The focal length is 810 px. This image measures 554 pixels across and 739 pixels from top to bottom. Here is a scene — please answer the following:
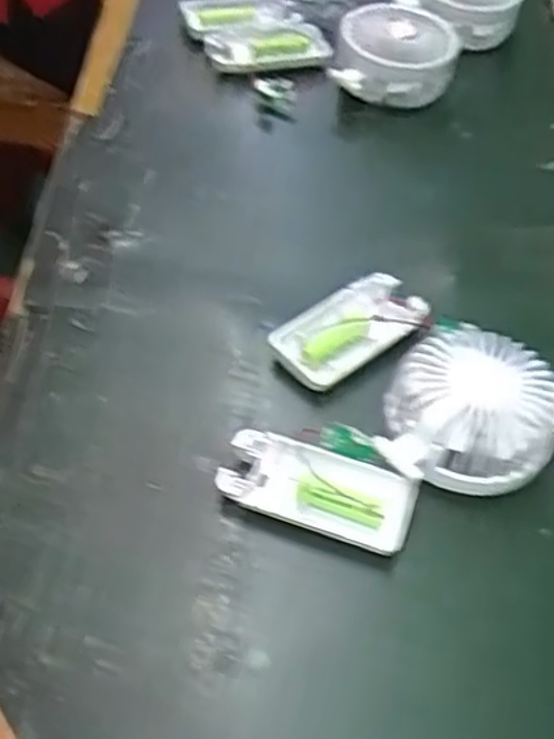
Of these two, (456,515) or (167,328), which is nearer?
(456,515)

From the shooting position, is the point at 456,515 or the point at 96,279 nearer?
the point at 456,515

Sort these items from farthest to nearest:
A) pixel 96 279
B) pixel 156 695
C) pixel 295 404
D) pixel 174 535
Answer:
pixel 96 279 > pixel 295 404 > pixel 174 535 > pixel 156 695

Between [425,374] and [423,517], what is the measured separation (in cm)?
7.9

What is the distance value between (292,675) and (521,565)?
0.133m

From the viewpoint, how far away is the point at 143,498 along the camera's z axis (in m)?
0.417

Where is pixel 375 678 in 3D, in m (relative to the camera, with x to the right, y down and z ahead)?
(0.046, 0.142, 0.360)

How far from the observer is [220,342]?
48.7cm

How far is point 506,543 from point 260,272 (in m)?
0.228

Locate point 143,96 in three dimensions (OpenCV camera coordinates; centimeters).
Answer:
(-10.2, -20.5, 63.6)

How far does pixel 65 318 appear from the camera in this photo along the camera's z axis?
48.2 cm

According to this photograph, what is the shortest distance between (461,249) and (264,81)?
20.4 centimetres

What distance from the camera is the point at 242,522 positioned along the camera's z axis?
0.411m

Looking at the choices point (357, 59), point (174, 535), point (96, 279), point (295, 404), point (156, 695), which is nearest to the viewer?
point (156, 695)

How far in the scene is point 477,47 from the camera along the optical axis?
0.705m

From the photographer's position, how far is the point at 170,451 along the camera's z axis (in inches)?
17.27

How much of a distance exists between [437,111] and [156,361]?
33.2 cm

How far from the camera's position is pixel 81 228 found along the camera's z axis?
1.751 feet

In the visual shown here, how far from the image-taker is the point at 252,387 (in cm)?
46.5

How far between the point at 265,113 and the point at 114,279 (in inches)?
8.09

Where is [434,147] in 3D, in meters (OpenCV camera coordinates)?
(0.118, -0.165, 0.633)

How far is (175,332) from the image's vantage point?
0.490m

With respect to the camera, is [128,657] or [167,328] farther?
[167,328]
